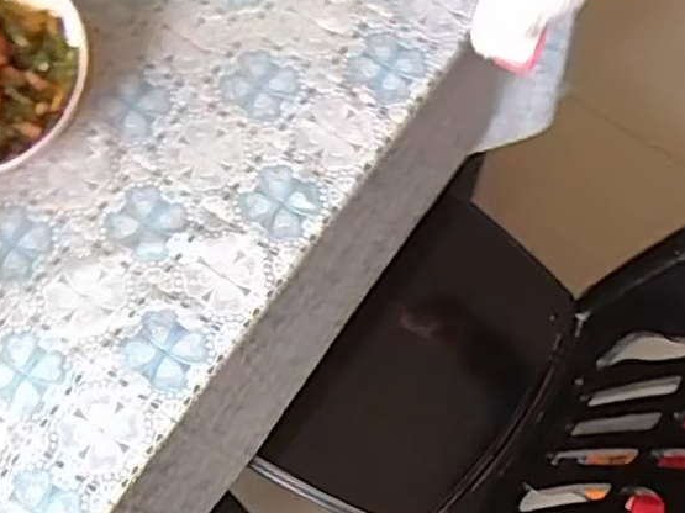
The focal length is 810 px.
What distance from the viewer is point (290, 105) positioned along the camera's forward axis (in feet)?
2.31

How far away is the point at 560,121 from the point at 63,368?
42.86 inches

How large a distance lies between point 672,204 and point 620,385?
84.4cm

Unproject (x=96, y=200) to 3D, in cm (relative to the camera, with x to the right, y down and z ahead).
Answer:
(-19.7, -4.3, 67.6)

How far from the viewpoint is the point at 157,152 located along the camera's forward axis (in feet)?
2.27

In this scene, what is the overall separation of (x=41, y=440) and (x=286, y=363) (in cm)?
26.0

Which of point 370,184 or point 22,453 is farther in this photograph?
point 370,184

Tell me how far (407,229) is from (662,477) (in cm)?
45.3

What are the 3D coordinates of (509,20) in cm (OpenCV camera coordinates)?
(12.2, -16.9, 60.8)

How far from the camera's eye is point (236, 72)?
2.344 feet

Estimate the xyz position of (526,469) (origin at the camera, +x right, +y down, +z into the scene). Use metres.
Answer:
(0.195, 0.225, 0.827)

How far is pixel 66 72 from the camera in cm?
68.6

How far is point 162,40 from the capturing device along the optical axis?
73.2 cm

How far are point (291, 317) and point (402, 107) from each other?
205 millimetres

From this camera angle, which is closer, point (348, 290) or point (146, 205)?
point (146, 205)

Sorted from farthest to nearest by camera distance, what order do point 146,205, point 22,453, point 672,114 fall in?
point 672,114
point 146,205
point 22,453

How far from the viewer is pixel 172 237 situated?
2.174ft

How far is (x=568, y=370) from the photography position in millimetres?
898

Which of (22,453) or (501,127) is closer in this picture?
(22,453)

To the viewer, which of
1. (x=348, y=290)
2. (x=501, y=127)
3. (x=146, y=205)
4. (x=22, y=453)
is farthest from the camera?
(x=501, y=127)

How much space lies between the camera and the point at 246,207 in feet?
2.19

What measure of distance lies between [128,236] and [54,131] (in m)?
0.10

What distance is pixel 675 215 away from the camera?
1.48 metres
